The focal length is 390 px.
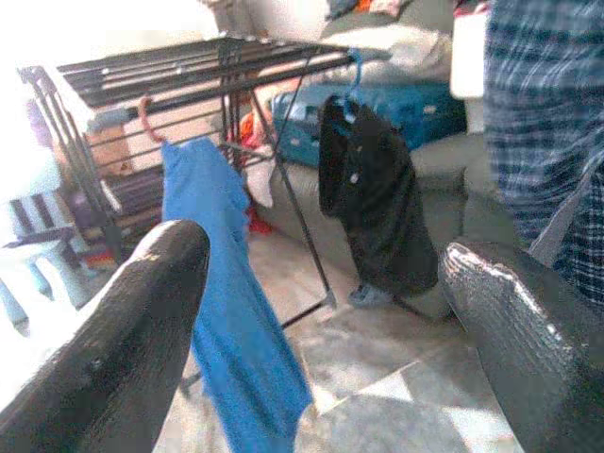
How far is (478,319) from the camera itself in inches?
3.31

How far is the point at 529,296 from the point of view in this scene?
0.068 metres

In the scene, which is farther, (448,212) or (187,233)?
(448,212)

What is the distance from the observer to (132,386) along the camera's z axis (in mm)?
61

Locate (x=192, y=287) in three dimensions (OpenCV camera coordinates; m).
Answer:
(-0.025, 0.013, 0.084)

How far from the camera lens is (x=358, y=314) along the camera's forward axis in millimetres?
1272

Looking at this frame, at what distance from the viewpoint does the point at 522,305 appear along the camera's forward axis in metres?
0.069

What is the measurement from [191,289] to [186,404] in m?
1.115

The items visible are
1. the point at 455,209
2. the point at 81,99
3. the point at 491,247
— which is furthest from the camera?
the point at 455,209

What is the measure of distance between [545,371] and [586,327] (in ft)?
0.033

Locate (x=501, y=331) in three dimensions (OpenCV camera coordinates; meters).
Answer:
(0.039, 0.020, 0.076)

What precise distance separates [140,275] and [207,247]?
0.086ft

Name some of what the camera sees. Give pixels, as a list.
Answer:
- black garment (373, 203)

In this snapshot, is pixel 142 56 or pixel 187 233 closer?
pixel 187 233

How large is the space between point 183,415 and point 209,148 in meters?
0.776

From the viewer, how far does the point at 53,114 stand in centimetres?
110.8

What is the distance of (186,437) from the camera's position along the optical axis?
3.164ft

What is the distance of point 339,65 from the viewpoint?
29.25 inches
